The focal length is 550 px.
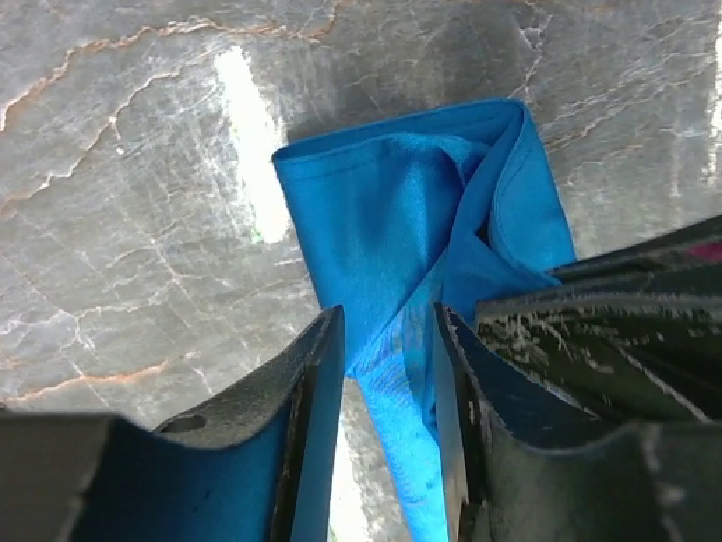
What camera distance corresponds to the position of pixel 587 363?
117 mm

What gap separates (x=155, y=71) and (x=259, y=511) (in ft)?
0.466

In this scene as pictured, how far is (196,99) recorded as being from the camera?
0.166 meters

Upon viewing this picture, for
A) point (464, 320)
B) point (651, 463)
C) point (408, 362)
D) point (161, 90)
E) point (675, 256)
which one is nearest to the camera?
point (651, 463)

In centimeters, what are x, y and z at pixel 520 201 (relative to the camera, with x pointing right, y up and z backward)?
(4.5, 2.0, -15.3)

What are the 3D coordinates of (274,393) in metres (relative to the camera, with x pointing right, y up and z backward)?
(-0.014, -0.020, -0.090)

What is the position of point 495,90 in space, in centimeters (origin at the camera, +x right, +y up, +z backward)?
(4.1, 5.6, -16.4)

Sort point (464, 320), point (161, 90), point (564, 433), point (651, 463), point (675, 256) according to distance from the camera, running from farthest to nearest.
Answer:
1. point (161, 90)
2. point (464, 320)
3. point (675, 256)
4. point (564, 433)
5. point (651, 463)

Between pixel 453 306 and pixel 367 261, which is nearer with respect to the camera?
pixel 453 306

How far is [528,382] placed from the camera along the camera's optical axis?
95mm

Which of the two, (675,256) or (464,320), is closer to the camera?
(675,256)

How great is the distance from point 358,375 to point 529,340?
8.2 centimetres

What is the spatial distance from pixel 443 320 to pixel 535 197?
0.050 metres

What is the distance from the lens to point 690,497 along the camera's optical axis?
0.100ft

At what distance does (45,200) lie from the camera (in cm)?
18.1

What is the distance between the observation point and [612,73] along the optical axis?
16.1 centimetres

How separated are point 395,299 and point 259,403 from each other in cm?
9.2

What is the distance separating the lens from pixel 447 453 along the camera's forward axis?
0.117 metres

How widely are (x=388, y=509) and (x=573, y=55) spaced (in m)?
0.197

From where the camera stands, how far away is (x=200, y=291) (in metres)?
0.196

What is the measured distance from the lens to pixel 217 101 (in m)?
0.166

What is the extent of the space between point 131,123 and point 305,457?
0.128 meters

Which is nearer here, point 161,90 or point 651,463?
point 651,463
